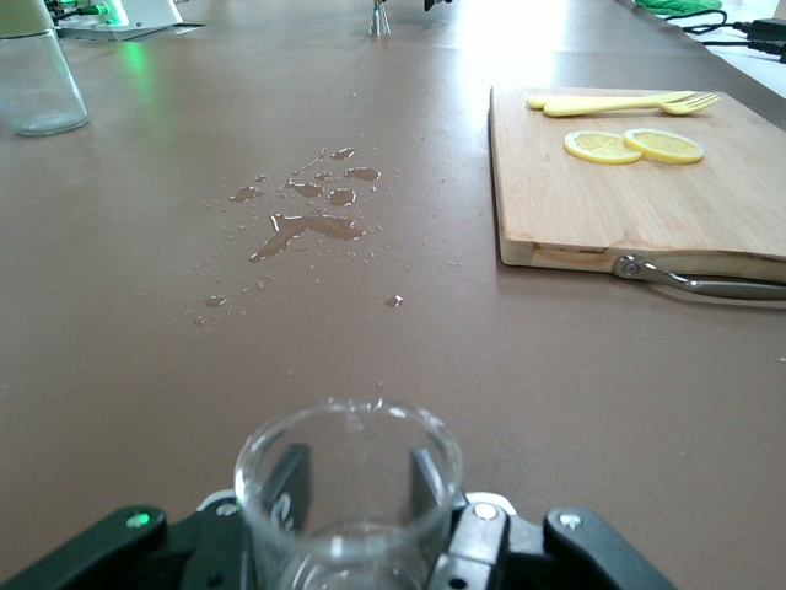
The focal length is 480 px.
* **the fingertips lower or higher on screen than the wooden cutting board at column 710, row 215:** lower
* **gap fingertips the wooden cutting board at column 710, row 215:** 0.251 metres
